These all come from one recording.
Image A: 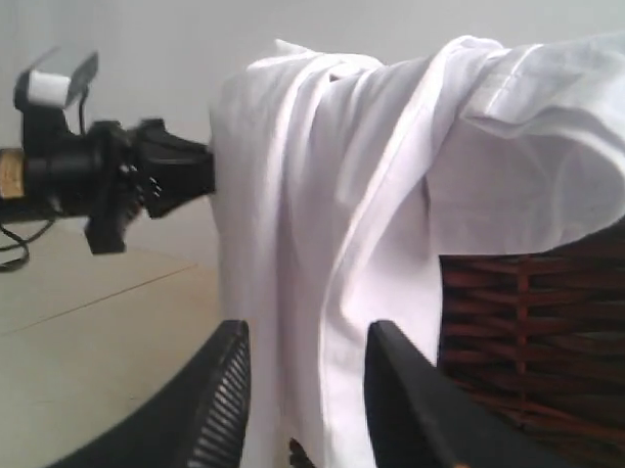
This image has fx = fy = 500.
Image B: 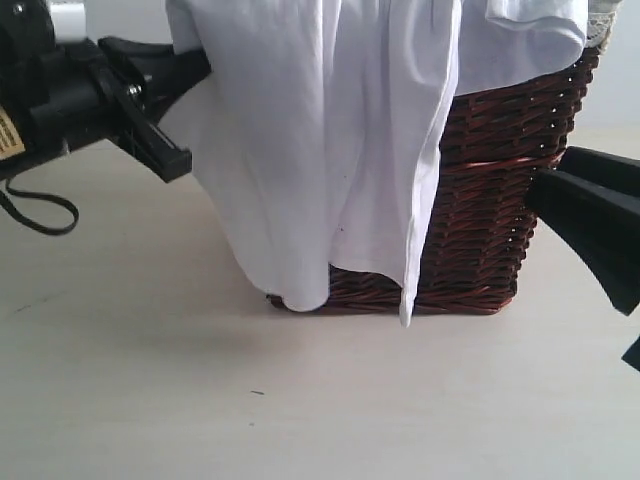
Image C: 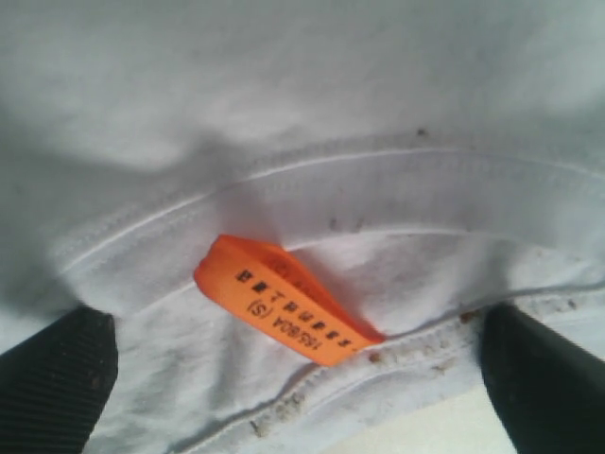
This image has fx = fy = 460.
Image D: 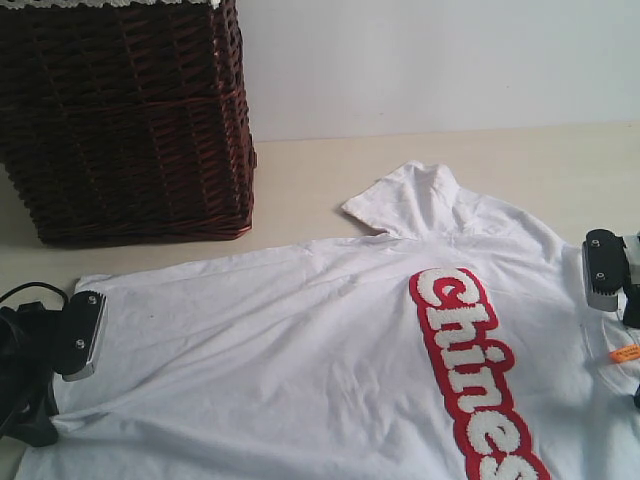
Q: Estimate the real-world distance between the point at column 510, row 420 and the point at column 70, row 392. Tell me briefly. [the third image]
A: 3.8in or so.
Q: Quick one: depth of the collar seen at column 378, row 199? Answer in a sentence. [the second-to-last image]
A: The collar seen at column 378, row 199 sits about 3.7in away.
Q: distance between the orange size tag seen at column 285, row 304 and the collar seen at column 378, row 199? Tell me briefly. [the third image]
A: Best guess: 1.2in.
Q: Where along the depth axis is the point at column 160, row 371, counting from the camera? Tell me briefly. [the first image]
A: Looks like 27.7in.
